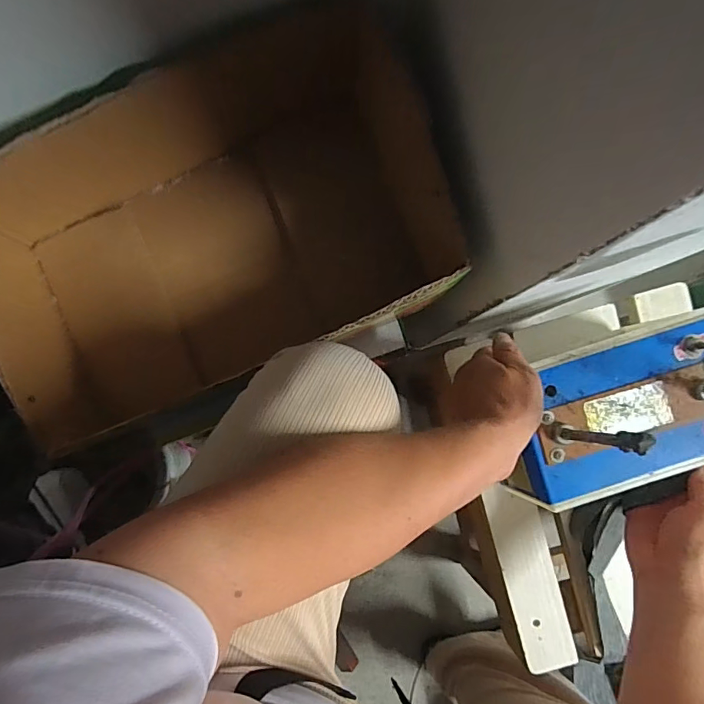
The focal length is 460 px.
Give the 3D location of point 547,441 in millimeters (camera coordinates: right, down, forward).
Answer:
(160, 77, 381)

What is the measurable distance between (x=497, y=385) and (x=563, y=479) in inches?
4.33

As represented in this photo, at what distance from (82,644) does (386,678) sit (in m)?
0.749

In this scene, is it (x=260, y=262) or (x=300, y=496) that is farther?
(x=260, y=262)

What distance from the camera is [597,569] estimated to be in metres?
0.475

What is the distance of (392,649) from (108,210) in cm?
76.9

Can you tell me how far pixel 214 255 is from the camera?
489mm

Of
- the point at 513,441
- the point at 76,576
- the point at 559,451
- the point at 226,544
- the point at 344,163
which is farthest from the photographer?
the point at 344,163

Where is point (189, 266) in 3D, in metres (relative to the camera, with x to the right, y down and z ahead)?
(-0.171, -0.085, 0.483)

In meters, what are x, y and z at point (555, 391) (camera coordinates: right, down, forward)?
(0.167, 0.036, 0.389)

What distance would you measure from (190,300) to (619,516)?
0.510m

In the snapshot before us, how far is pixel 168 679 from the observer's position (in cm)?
14.1

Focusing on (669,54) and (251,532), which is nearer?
(251,532)

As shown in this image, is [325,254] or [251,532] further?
[325,254]

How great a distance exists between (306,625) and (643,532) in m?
0.328

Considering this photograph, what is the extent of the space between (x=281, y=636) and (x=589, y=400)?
1.019 ft

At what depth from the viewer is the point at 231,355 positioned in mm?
496

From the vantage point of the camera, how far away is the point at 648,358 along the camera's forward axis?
39.8 centimetres

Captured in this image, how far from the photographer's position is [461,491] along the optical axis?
286 mm

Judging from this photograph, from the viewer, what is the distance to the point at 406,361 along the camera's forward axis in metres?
0.502

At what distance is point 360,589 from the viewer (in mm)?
731

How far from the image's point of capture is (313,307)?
51.2 centimetres

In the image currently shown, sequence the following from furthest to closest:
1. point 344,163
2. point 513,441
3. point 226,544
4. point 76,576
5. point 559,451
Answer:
point 344,163 > point 559,451 > point 513,441 > point 226,544 > point 76,576
